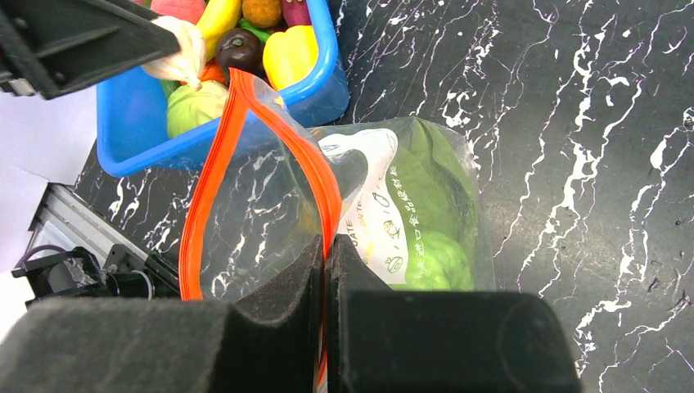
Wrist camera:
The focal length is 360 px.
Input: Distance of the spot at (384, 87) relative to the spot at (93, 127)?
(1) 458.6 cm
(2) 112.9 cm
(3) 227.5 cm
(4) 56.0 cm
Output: 4
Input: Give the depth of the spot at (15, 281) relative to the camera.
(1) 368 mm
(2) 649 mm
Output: 1
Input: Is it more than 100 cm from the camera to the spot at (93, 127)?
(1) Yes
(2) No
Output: 2
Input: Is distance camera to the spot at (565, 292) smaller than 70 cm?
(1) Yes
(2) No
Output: 1
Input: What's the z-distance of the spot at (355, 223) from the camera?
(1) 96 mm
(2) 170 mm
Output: 2
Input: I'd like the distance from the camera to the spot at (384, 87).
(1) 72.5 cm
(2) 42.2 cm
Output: 2
